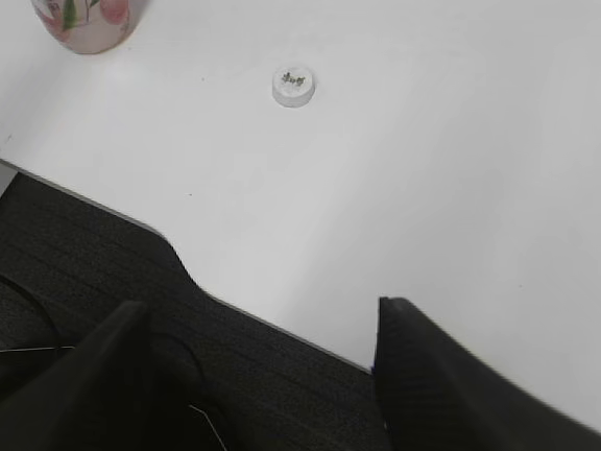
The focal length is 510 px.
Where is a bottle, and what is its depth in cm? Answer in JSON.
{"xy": [90, 26], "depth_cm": 36.7}
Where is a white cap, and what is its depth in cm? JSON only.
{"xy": [293, 86], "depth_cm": 36.1}
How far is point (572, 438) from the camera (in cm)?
6.7
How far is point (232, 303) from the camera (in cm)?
32.9
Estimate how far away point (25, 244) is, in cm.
114.1
